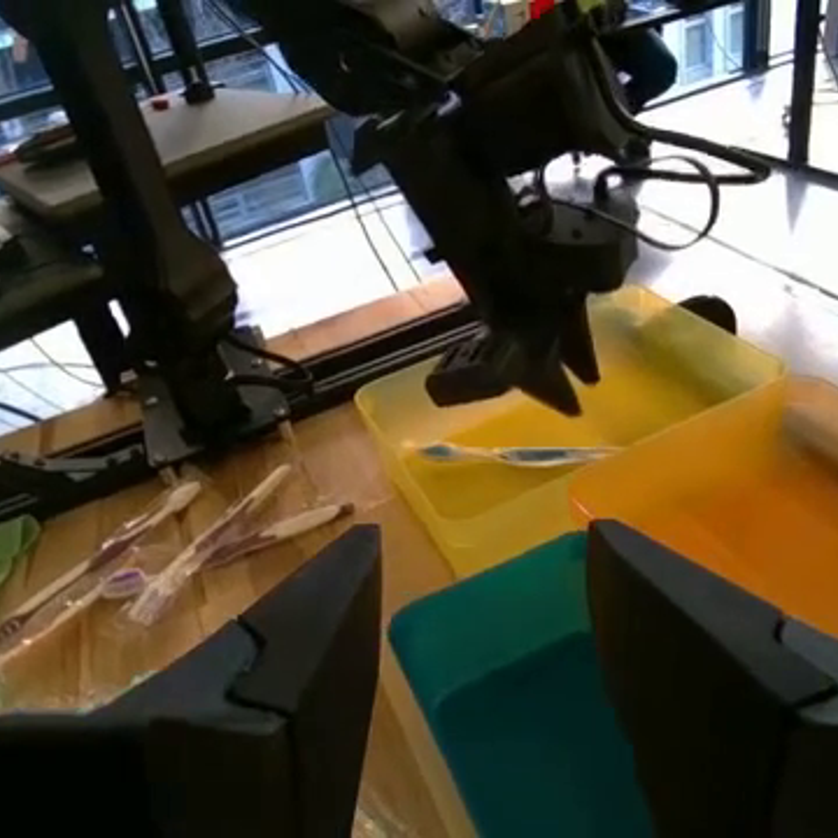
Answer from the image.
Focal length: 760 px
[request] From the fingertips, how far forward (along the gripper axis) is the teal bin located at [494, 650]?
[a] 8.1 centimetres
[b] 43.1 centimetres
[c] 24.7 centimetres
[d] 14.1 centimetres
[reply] [c]
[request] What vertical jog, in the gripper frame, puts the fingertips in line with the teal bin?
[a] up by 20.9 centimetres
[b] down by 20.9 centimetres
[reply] [b]
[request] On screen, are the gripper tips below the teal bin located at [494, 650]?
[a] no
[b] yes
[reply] [a]
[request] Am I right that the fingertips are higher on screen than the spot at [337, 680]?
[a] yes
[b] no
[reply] [a]
